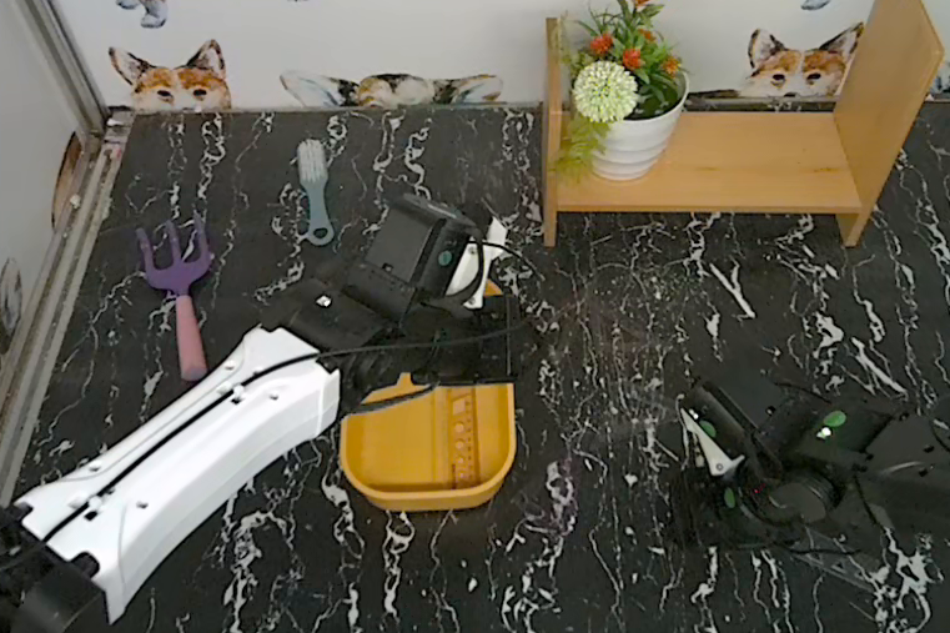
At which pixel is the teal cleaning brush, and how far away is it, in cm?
(312, 157), 117.9 cm
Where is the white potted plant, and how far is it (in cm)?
(636, 144), 98.8 cm
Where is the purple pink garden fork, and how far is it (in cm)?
(180, 269), 108.1 cm
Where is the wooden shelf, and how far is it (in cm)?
(720, 161), 107.9 cm
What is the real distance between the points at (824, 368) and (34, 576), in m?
0.785
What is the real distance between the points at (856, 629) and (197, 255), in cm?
78.9
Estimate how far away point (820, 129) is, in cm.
111.9
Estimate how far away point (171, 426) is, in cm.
50.3
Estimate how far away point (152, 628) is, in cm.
83.4
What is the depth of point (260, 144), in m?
1.210
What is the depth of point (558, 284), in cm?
106.7
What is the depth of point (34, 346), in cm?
105.7
